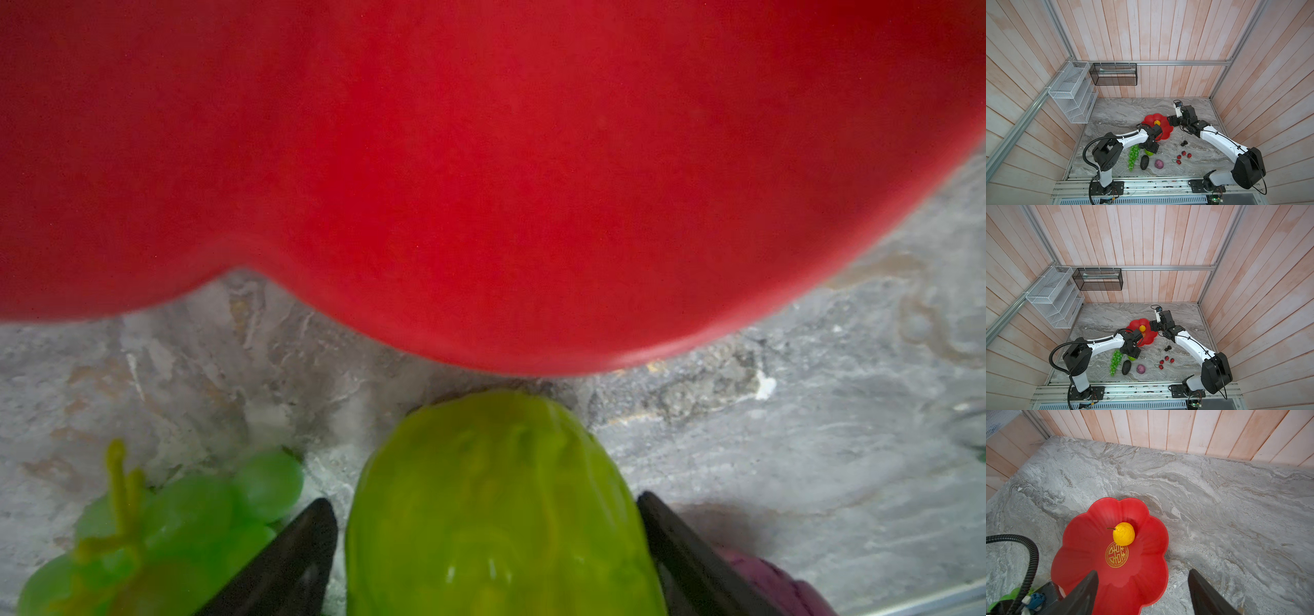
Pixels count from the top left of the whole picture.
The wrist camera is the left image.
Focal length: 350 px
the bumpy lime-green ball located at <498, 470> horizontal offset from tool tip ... Right 3 mm
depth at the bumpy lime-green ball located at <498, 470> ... 66 mm
